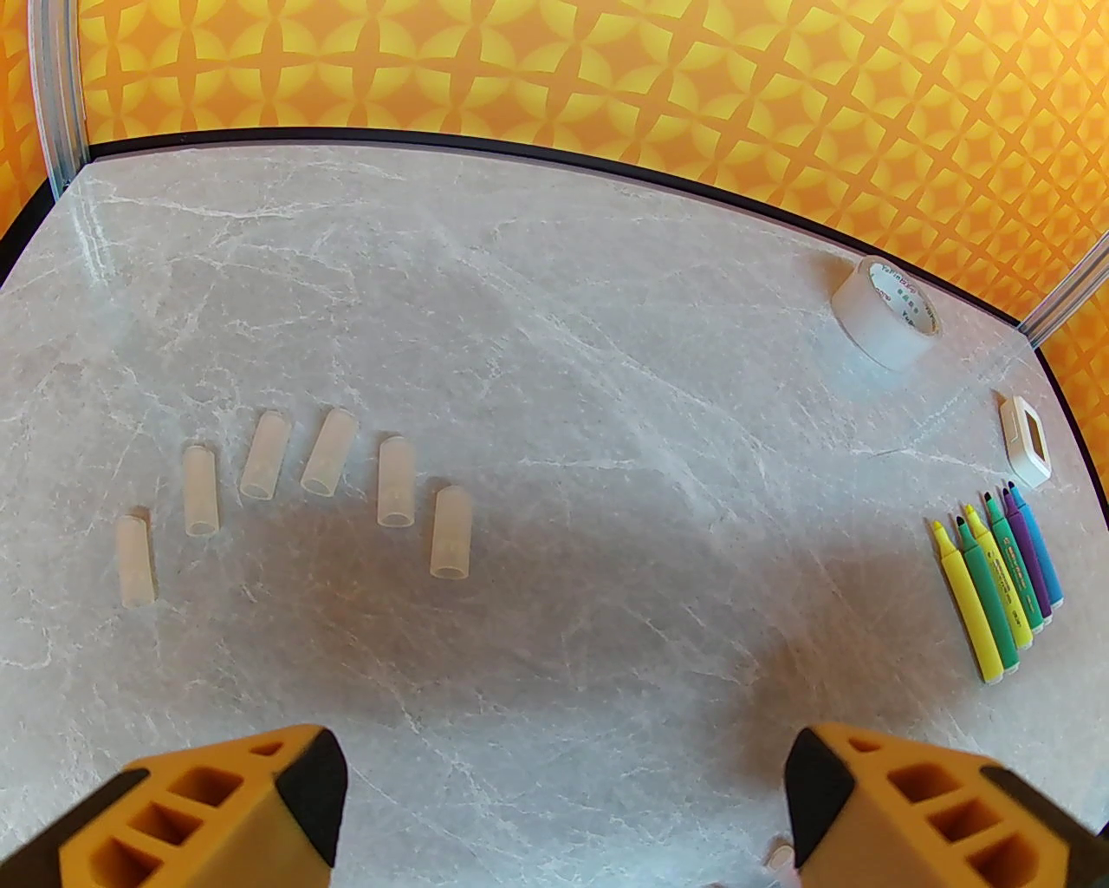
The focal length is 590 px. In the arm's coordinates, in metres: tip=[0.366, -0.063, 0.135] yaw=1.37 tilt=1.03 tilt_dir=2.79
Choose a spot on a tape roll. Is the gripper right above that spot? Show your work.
Tape roll: pixel (879, 306)
Where the gripper would land: (442, 756)
Offset right in the image ≈ 0.287 m
Offset up in the image ≈ 0.277 m
Image right, in the arm's axes = (cos(yaw), sin(yaw)) = (cos(1.37), sin(1.37)) = (0.199, 0.980)
Image up, in the arm's axes = (-sin(yaw), cos(yaw)) = (-0.980, 0.199)
Move = offset right × image right + offset up × image up = 0.287 × (0.199, 0.980) + 0.277 × (-0.980, 0.199) = (-0.214, 0.336) m
New position = tip + move = (0.366, -0.063) + (-0.214, 0.336) = (0.152, 0.273) m
Distance to move = √((-0.214)² + 0.336²) = 0.398 m
Lined up (within 0.02 m)? 0.398 ≥ 0.02, so no
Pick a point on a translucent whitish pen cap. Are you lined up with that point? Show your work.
Translucent whitish pen cap: pixel (321, 476)
Where the gripper would land: (442, 756)
Offset right in the image ≈ -0.058 m
Offset up in the image ≈ 0.109 m
Image right, in the arm's axes = (cos(yaw), sin(yaw)) = (cos(1.37), sin(1.37)) = (0.199, 0.980)
Image up, in the arm's axes = (-sin(yaw), cos(yaw)) = (-0.980, 0.199)
Move = offset right × image right + offset up × image up = -0.058 × (0.199, 0.980) + 0.109 × (-0.980, 0.199) = (-0.118, -0.035) m
New position = tip + move = (0.366, -0.063) + (-0.118, -0.035) = (0.248, -0.098) m
Distance to move = √((-0.118)² + (-0.035)²) = 0.123 m
Lined up (within 0.02 m)? 0.123 ≥ 0.02, so no
